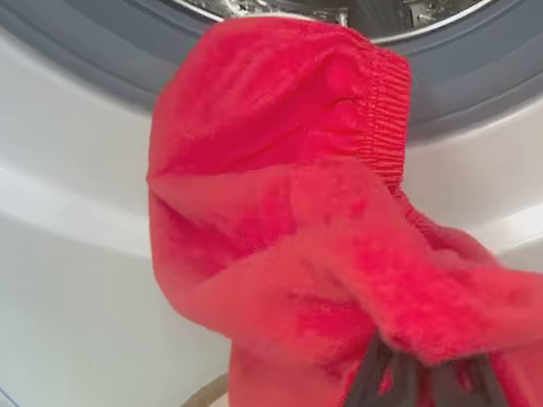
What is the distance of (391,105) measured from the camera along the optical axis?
20.2 centimetres

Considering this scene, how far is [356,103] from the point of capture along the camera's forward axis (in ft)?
0.663

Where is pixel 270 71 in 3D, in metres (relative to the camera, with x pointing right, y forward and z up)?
(0.000, 0.198, 0.045)

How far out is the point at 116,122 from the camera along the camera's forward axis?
0.283m

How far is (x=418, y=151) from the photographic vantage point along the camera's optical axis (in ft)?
0.903

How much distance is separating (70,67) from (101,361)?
21.8 cm

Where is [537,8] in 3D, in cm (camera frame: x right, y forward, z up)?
(11.8, 23.1, 8.9)

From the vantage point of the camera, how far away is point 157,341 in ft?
1.262

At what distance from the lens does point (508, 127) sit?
0.257 metres

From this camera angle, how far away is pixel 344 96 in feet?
0.662

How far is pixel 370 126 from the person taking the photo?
20.2cm

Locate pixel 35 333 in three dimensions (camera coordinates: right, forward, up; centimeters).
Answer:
(-14.4, 38.8, -8.2)

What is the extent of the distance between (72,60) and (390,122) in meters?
0.149

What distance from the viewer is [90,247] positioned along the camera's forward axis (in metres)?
0.325
